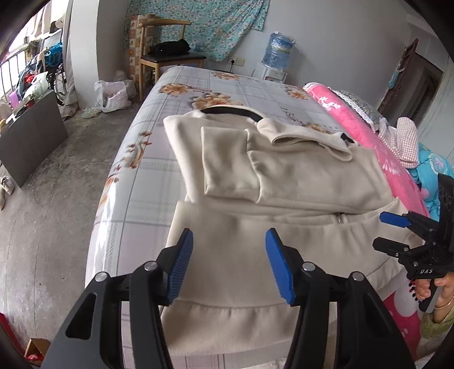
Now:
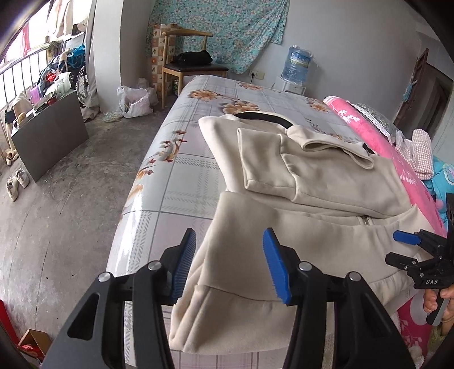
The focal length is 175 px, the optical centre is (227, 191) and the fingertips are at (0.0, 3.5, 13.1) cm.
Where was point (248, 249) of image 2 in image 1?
[205, 259]
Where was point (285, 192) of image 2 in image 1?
[248, 194]
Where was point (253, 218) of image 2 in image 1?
[209, 227]
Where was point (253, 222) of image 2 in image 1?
[209, 231]
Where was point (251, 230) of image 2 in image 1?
[208, 239]
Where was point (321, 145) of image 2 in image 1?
[293, 139]
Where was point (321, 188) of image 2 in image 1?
[290, 186]
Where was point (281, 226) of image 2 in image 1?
[240, 233]
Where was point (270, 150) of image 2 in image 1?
[235, 149]
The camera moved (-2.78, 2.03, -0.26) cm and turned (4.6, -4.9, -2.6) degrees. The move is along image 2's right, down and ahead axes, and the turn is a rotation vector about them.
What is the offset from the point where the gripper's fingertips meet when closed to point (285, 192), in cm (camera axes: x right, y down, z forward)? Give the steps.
Same point in image 1: (248, 194)
Lens distortion: too large to triangulate
Depth by eye ≈ 19.3 cm
Right of the camera ≈ 6.7 cm
Down from the camera ≈ 0.1 cm
From the fingertips = (right, down, depth) − fingertips = (6.7, 0.1, 19.3) − (0.0, 3.5, 13.1) = (6.7, -3.4, 6.2) cm
Between the fingers? no
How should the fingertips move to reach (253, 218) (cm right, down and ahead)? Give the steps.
Same point in image 1: (209, 227)
Lens distortion: small
Without the rotation = (209, 227) rotated by (-4.6, 4.9, 2.6) degrees = (222, 241)
Disparity in x = 222 − 253 = -31 px
Pixels from centre = 222 − 227 = -5 px
Depth = (focal length × move right − pixels from centre × move ahead) ÷ disparity = (175 × (-2.78) − (-5) × (-0.26)) ÷ (-31) = (-486.5 − 1.3) ÷ (-31) = -487.8 ÷ (-31) = 15.7 cm
Right of the camera = (x − centre x) × depth ÷ focal length = (253 − 227) × 15.7 ÷ 175 = 2.3 cm
Down from the camera = (y − centre y) × depth ÷ focal length = (218 − 191) × 15.7 ÷ 175 = 2.4 cm
From the fingertips = (right, down, depth) − fingertips = (2.3, 2.4, 15.7) − (0.0, 3.5, 13.1) = (2.3, -1.1, 2.6) cm
Between the fingers? no
